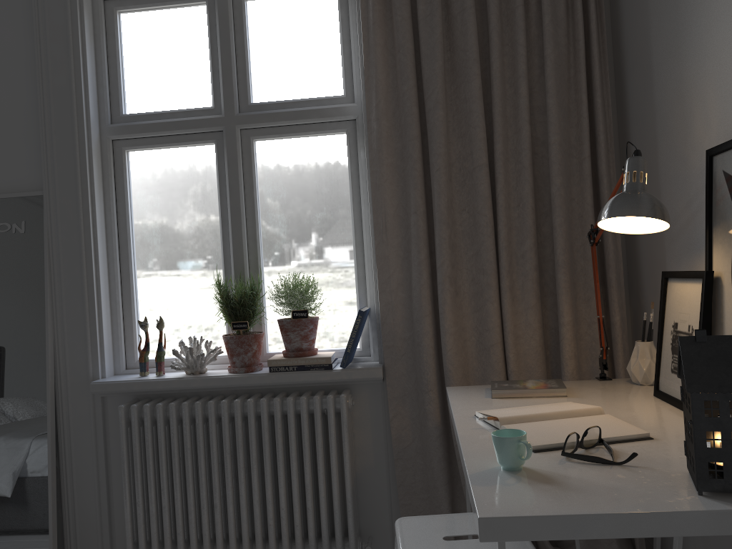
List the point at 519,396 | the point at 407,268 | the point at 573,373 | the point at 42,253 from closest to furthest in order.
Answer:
1. the point at 519,396
2. the point at 573,373
3. the point at 407,268
4. the point at 42,253

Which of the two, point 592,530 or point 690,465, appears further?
point 690,465

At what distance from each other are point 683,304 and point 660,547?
836mm

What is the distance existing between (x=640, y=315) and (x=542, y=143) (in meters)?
0.68

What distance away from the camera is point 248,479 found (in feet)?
7.49

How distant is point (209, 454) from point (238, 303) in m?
0.57

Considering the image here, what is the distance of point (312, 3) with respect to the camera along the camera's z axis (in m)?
2.48

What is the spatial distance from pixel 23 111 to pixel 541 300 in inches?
81.7

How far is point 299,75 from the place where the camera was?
2.48 m

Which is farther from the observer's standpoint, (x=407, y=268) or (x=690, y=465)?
(x=407, y=268)

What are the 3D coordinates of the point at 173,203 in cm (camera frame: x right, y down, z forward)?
(-77, -27, 252)

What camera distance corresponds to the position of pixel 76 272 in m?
2.41

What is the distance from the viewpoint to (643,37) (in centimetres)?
197

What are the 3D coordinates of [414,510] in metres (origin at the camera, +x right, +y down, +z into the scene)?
(0.17, 0.84, 2.25)

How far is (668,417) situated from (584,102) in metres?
1.14

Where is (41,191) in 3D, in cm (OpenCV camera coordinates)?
(-124, -31, 242)

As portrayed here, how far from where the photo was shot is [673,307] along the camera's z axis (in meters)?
1.63

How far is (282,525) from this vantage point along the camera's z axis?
7.31 feet

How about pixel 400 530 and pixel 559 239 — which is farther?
pixel 559 239

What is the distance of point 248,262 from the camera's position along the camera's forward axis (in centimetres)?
247

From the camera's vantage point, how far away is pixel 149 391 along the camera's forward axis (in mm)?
2355

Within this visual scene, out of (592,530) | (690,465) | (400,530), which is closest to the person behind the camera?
(592,530)

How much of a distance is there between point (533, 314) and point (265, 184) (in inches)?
44.6
